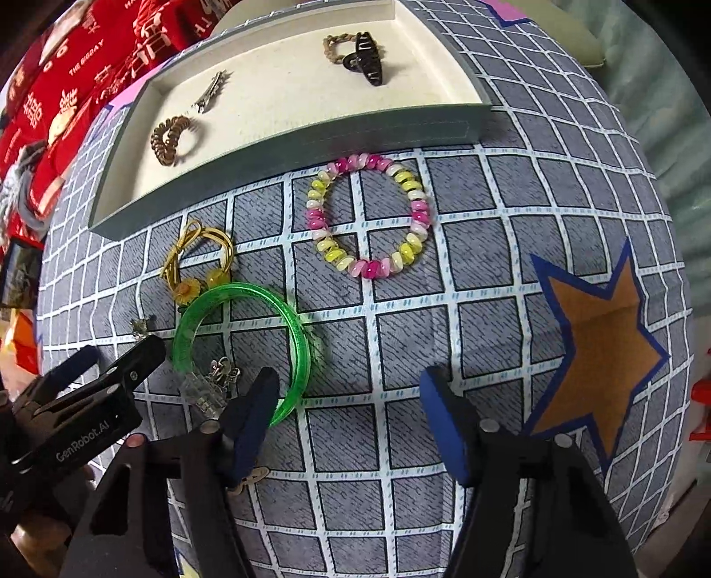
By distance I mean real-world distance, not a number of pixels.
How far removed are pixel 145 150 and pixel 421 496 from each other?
0.347 m

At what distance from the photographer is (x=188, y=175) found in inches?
4.89

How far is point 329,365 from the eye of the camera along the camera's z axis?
0.130 meters

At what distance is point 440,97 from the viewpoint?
0.140 metres

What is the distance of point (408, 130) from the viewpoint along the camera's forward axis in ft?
0.396

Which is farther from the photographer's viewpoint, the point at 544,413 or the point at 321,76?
the point at 321,76

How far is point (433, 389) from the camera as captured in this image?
0.321 feet

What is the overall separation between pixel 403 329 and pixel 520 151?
137 millimetres

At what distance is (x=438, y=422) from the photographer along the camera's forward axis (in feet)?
0.290

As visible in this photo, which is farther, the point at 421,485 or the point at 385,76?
the point at 385,76

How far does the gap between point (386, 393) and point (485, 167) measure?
13.6cm

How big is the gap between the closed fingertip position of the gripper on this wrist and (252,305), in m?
0.064

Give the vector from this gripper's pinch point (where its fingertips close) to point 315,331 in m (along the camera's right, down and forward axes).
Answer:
(-0.017, -0.023, 0.003)

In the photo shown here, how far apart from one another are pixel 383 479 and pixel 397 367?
6.0cm

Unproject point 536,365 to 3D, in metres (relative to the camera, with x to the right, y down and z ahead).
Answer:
(0.096, 0.031, 0.114)

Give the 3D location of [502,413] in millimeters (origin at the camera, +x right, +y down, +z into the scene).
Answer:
(77, 55, 113)

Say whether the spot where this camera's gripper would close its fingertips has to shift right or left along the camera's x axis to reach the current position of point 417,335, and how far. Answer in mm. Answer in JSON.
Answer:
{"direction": "right", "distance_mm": 31}

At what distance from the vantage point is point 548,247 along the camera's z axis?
0.392ft

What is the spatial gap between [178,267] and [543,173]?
0.238 m

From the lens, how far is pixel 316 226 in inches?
5.25

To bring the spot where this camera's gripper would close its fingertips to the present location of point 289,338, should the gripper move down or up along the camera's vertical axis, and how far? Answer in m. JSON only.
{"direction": "up", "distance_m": 0.020}

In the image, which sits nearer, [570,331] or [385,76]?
[570,331]

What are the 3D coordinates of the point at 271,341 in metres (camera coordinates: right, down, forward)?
(-0.039, 0.019, 0.134)

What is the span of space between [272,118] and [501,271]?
0.175 metres

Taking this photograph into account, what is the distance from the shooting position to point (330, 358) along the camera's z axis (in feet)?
0.426
